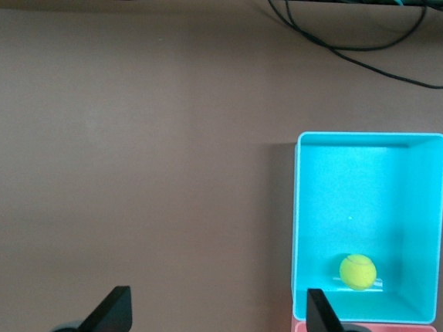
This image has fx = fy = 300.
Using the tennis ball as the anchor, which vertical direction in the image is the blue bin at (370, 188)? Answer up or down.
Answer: up
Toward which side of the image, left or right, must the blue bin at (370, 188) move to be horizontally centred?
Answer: left
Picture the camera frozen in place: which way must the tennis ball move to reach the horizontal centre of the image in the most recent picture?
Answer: left
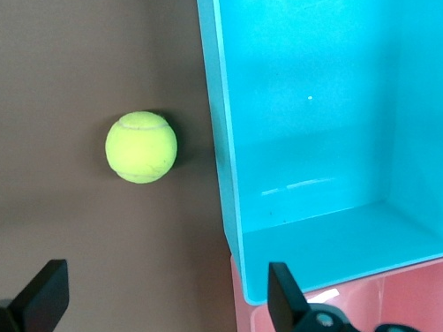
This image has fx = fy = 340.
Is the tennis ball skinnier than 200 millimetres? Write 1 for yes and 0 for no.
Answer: 1
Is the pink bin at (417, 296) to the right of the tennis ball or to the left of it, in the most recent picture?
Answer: right
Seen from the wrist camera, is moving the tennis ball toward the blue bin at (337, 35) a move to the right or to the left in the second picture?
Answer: right
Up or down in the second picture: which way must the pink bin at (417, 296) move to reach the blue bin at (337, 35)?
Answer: up
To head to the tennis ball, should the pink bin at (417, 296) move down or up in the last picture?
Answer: up
